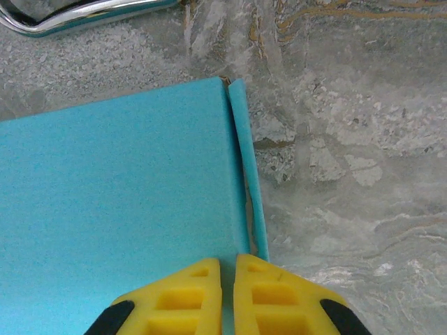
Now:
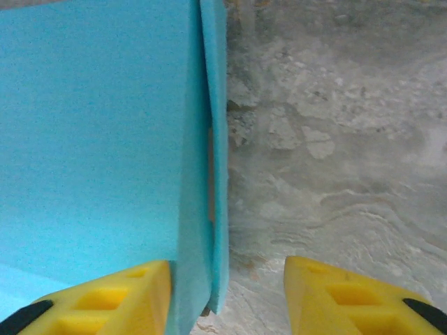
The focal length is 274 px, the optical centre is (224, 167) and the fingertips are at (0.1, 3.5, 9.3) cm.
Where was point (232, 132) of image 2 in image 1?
[272, 170]
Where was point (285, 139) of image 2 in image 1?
[328, 170]
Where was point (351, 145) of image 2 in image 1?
[399, 168]
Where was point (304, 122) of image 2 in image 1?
[347, 151]
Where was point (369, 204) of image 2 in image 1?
[427, 226]
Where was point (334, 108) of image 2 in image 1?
[376, 133]
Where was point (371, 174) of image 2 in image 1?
[425, 195]
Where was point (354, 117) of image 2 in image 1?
[398, 140]
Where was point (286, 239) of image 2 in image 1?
[342, 273]
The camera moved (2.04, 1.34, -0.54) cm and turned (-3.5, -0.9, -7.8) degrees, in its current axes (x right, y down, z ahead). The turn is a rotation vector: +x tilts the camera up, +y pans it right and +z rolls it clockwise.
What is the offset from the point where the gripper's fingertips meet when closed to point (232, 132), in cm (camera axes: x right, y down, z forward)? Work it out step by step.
Same point in image 1: (272, 170)
Lens distortion: small
Corrected for the turn = (272, 170) rotated by (3.5, 0.9, 7.8) degrees = (277, 160)
Shift in x = 277 - 232 = 45 px
Pixels from centre = 277 - 224 = 53 px
Depth = (focal length * move right - pixels from centre * move ahead) / shift = (274 * 2.04 - 53 * (-0.54)) / 45 = (558.96 - (-28.62)) / 45 = 587.58 / 45 = 13.1 cm
Right of the camera = (x - centre x) * depth / focal length = (232 - 224) * 13.1 / 274 = 0.4 cm
Down from the camera = (y - centre y) * depth / focal length = (132 - 167) * 13.1 / 274 = -1.7 cm
Offset = (right, down, depth) - fingertips = (0.4, -1.7, 13.1) - (0.1, 3.5, 9.3) = (0.3, -5.2, 3.8) cm
Between the fingers? no
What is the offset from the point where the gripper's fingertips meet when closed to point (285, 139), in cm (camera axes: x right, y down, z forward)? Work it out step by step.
Same point in image 1: (328, 170)
Lens distortion: small
Corrected for the turn = (328, 170) rotated by (3.5, 0.9, 7.8) degrees = (333, 168)
Shift in x = 333 - 285 = 48 px
Pixels from centre = 333 - 224 = 109 px
Depth = (focal length * move right - pixels from centre * move ahead) / shift = (274 * 2.04 - 109 * (-0.54)) / 48 = (558.96 - (-58.86)) / 48 = 617.82 / 48 = 12.9 cm
Right of the camera = (x - centre x) * depth / focal length = (285 - 224) * 12.9 / 274 = 2.9 cm
Down from the camera = (y - centre y) * depth / focal length = (139 - 167) * 12.9 / 274 = -1.3 cm
Offset = (right, down, depth) - fingertips = (2.9, -1.3, 12.9) - (0.1, 3.5, 9.3) = (2.8, -4.8, 3.6) cm
Between the fingers? no
